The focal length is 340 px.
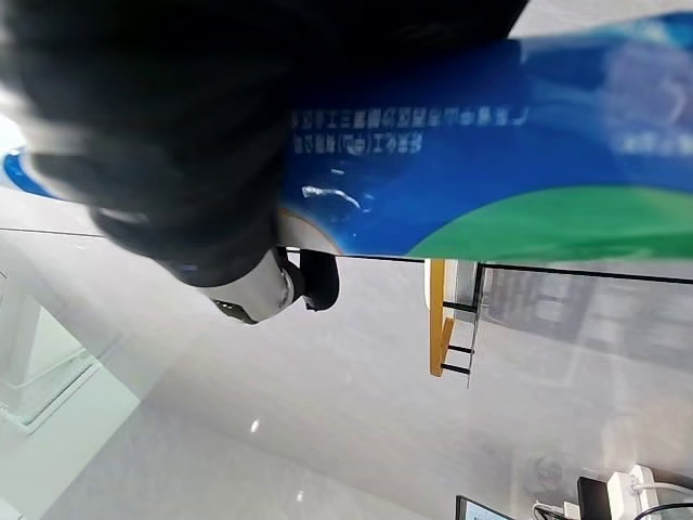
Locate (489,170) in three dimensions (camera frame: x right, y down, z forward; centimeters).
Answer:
(3.3, -2.2, 7.1)

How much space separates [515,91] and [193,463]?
5.515ft

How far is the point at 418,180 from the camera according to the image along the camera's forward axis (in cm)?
7.9

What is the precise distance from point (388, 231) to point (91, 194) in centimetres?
6.6

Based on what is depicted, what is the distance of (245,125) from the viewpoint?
68 millimetres

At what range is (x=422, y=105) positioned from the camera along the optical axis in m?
0.070

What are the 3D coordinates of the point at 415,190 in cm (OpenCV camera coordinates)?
(2.0, -2.0, 8.0)

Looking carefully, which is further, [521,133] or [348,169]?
[348,169]

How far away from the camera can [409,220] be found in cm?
8.6

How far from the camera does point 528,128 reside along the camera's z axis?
64 mm

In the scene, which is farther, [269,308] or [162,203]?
[269,308]

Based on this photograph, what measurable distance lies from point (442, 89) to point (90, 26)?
5.8 cm

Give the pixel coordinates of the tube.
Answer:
(487,163)

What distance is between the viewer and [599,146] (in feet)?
0.208

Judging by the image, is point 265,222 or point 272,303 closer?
point 265,222

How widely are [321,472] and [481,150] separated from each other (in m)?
1.483

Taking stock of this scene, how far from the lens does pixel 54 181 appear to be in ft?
0.216

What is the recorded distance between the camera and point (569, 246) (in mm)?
77
